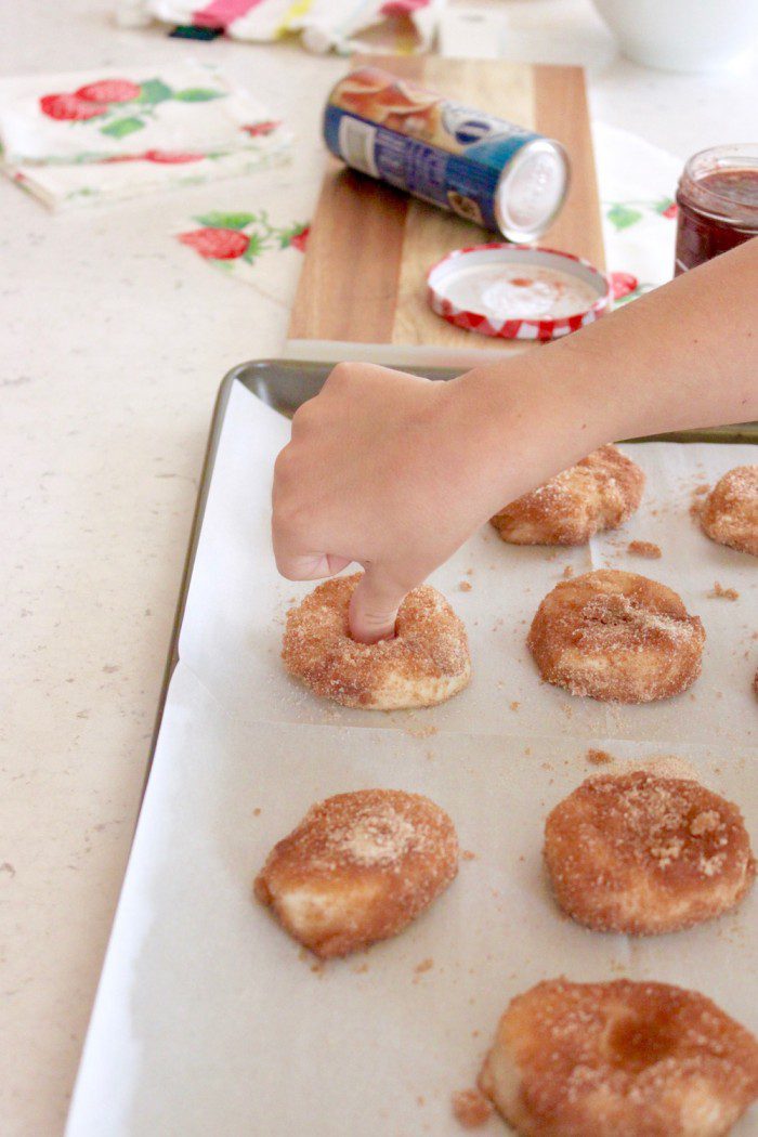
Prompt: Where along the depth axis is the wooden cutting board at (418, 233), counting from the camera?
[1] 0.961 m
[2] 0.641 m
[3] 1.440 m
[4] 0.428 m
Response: 1

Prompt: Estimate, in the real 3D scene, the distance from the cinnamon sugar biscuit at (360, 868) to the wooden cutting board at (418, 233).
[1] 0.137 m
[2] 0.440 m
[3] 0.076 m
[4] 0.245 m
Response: 2

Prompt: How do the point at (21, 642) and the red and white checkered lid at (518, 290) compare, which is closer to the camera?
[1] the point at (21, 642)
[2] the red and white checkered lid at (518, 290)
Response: 1

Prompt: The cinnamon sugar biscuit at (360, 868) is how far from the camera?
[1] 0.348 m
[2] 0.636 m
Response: 2

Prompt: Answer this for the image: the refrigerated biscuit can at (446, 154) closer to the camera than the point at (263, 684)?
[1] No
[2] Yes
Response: 1

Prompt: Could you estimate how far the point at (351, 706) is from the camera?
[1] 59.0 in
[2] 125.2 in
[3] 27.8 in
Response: 3

